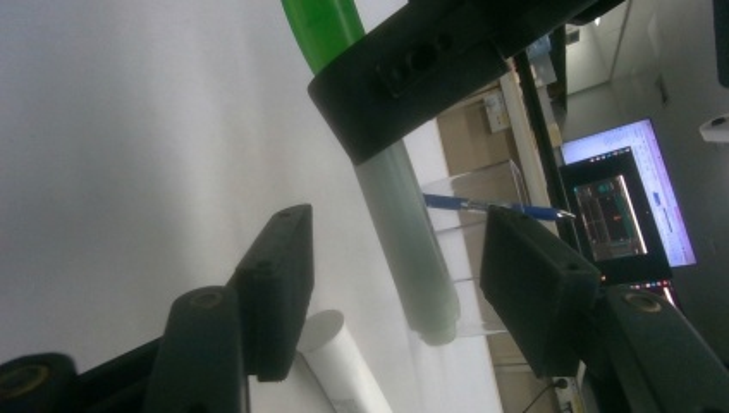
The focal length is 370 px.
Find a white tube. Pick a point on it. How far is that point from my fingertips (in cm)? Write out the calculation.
Where the fingertips would meet: pixel (393, 235), depth ≈ 11.2 cm
White tube: pixel (327, 346), depth ≈ 16.9 cm
Ahead = object depth - fingertip depth = 16.9 - 11.2 = 5.7 cm
Right of the fingertips ≈ -2.5 cm
Down from the fingertips ≈ 5.5 cm
Distance = sqrt(ahead^2 + right^2 + down^2) = sqrt(5.7^2 + (-2.5)^2 + 5.5^2) = 8.3 cm
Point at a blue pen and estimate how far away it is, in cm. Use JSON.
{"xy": [435, 202], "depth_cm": 30.9}
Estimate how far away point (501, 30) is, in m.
0.072
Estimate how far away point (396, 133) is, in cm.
8.6
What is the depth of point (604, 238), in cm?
194.8
